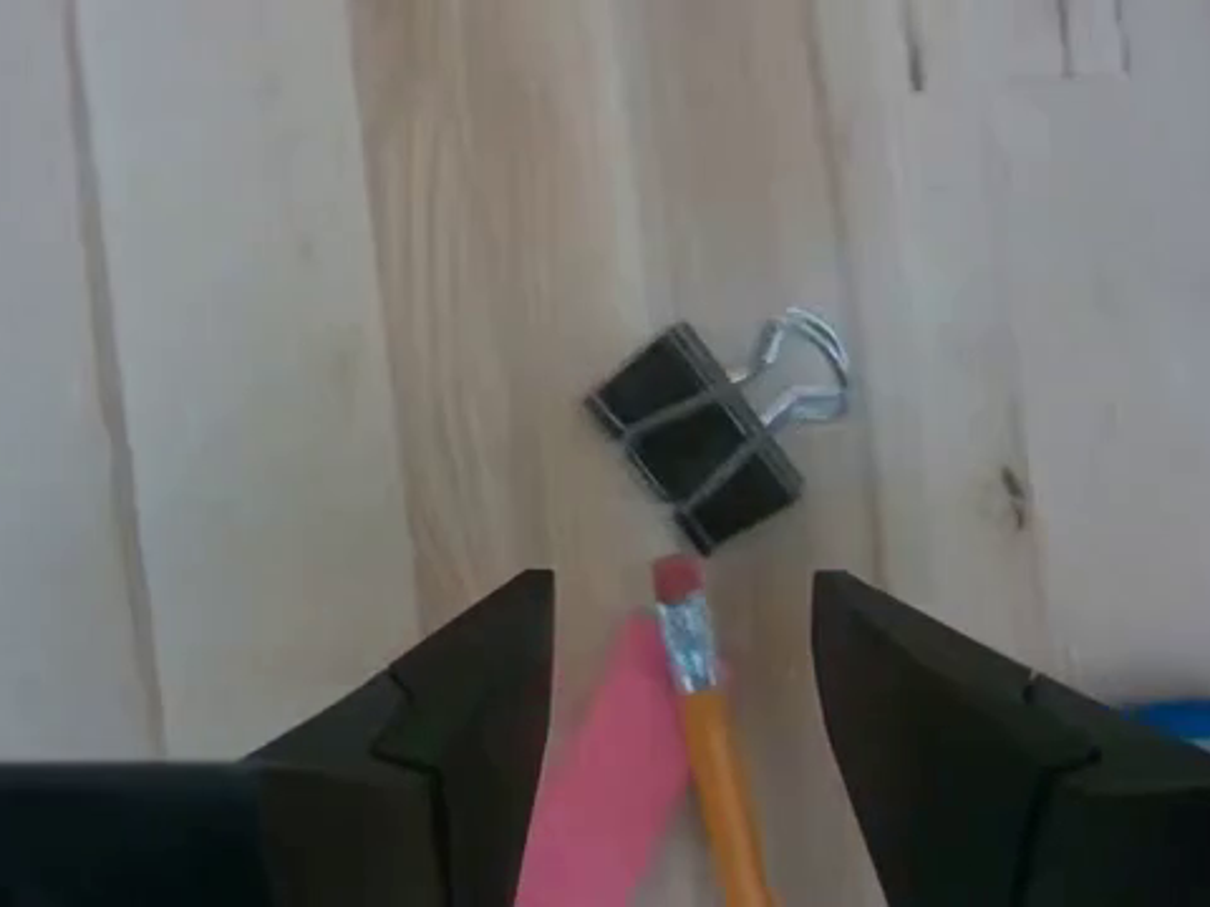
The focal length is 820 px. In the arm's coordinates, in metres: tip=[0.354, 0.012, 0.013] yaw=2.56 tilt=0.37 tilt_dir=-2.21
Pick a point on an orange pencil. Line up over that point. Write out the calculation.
Orange pencil: at (699, 739)
Spot straight below the gripper: (668, 571)
Error right in the picture ~ 0.005 m
Error up in the picture ~ -0.026 m
Picture right, in the arm's axes = (cos(yaw), sin(yaw)) = (cos(2.56), sin(2.56)) = (-0.836, 0.549)
Picture up, in the arm's axes = (-sin(yaw), cos(yaw)) = (-0.549, -0.836)
Move = error right * picture right + error up * picture up = 0.005 * (-0.836, 0.549) + (-0.026) * (-0.549, -0.836) = (0.010, 0.024) m
Goal = tip + move = (0.354, 0.012) + (0.010, 0.024) = (0.364, 0.036) m
Length of the move = sqrt(0.010**2 + 0.024**2) = 0.026 m
Already lined up (within 0.02 m)? 0.026 >= 0.02, so no
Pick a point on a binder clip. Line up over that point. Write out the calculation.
Binder clip: at (712, 432)
Spot straight below the gripper: (668, 571)
Error right in the picture ~ 0.005 m
Error up in the picture ~ 0.023 m
Picture right, in the arm's axes = (cos(yaw), sin(yaw)) = (cos(2.56), sin(2.56)) = (-0.836, 0.549)
Picture up, in the arm's axes = (-sin(yaw), cos(yaw)) = (-0.549, -0.836)
Move = error right * picture right + error up * picture up = 0.005 * (-0.836, 0.549) + 0.023 * (-0.549, -0.836) = (-0.017, -0.016) m
Goal = tip + move = (0.354, 0.012) + (-0.017, -0.016) = (0.337, -0.004) m
Length of the move = sqrt((-0.017)**2 + (-0.016)**2) = 0.023 m
Already lined up (within 0.02 m)? 0.023 >= 0.02, so no
